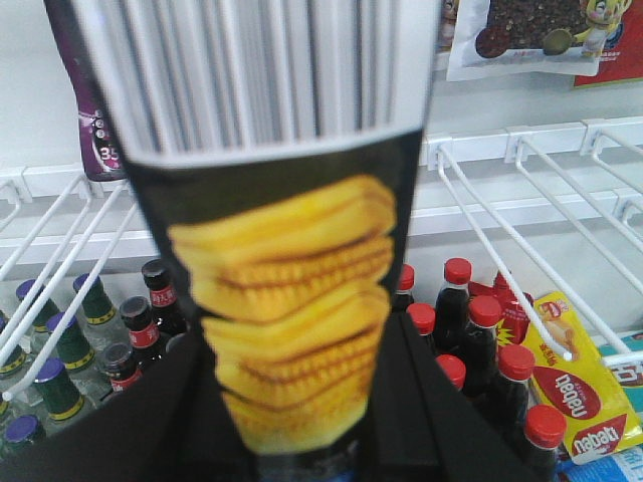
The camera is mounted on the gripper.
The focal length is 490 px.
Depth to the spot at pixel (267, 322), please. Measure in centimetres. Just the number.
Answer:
6.6
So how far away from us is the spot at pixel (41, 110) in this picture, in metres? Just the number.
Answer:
0.507
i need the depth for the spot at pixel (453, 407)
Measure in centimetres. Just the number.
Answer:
7.9
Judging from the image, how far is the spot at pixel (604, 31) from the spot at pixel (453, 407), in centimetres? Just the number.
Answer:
43.3
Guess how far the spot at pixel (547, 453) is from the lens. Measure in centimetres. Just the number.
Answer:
42.2
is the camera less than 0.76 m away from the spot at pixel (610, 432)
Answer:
Yep.
